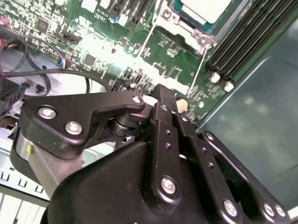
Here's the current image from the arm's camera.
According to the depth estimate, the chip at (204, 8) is 18 cm from the camera.
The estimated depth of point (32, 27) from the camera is 20 cm.
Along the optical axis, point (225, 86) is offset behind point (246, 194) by 12 cm.
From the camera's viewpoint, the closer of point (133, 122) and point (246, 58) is point (133, 122).
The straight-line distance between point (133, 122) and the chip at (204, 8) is 14 cm.
